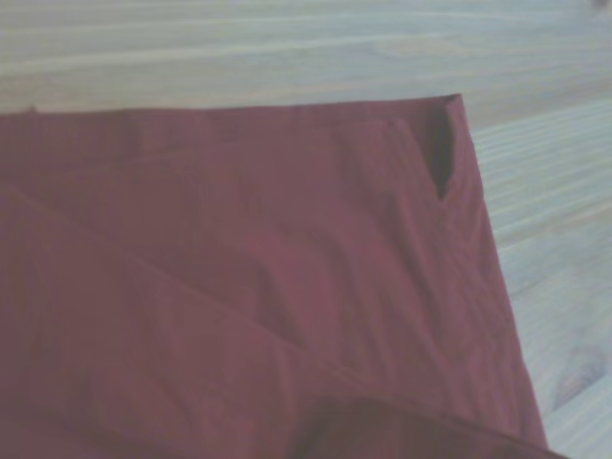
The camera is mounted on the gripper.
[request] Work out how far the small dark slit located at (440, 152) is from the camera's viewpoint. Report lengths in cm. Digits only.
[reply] 19.7
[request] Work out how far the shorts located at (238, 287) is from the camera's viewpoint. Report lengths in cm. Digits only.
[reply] 15.2
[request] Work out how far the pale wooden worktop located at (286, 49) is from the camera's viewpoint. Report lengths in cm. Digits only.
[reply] 17.0
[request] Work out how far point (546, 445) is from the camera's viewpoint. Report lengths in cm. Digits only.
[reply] 20.9
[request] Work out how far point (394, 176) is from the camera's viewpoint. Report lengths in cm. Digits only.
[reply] 18.4
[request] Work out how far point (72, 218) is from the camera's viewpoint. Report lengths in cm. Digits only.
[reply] 13.3
